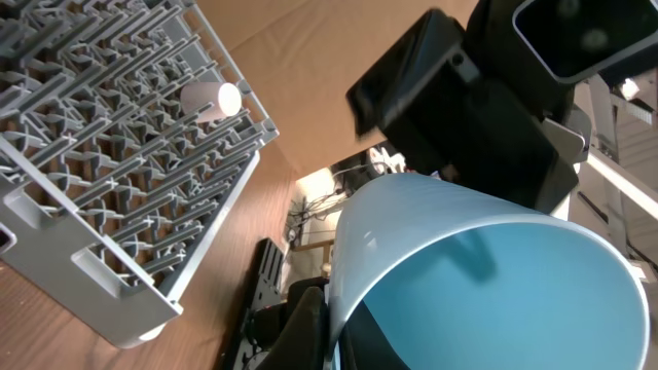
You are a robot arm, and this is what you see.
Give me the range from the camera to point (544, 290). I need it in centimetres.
approx. 9.4 centimeters
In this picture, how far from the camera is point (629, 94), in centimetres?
approx. 281.9 centimeters
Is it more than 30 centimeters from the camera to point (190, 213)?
yes
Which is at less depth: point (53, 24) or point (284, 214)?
point (53, 24)
